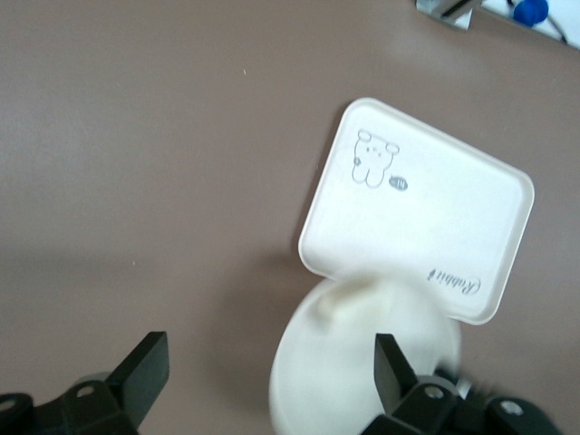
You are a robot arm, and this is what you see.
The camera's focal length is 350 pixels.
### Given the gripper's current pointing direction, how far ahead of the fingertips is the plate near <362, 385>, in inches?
about 4.8 inches

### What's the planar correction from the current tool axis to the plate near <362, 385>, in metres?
0.069 metres right; 0.087 metres down

